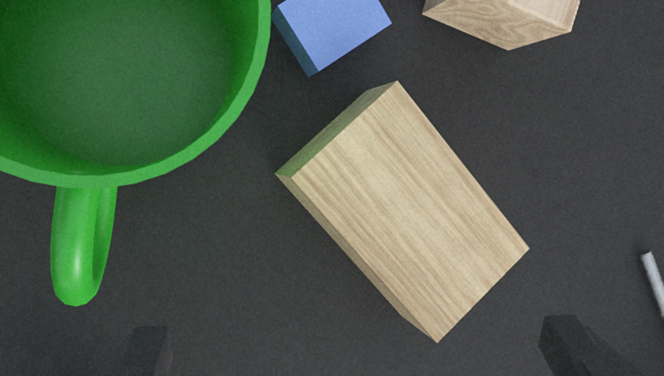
Query: How far away from the viewer does the mug near x=117, y=104 sit, in centimetres? Number only.
Result: 20.5
Query: The spot at pixel x=604, y=154 is how far from the block near x=326, y=28, in centimetres? Number only.
Result: 14.8
Query: So how far away from us is the spot at pixel x=333, y=322 in this picture, in centimetres? Number only.
Result: 23.7
Query: How far is the block near x=326, y=28 from where the picture was taken, in centimetres? Number only.
Result: 20.9
Query: Which of these two is further from the camera: the spot at pixel x=24, y=142, the spot at pixel x=604, y=154?
Result: spot at pixel x=604, y=154
Query: Estimate how far from the lens the spot at pixel x=507, y=285 is. In centimetres, please. Number only.
Result: 25.7
Query: So how far away from us is the spot at pixel x=434, y=372 in this picture, in centimetres? Number only.
Result: 25.0
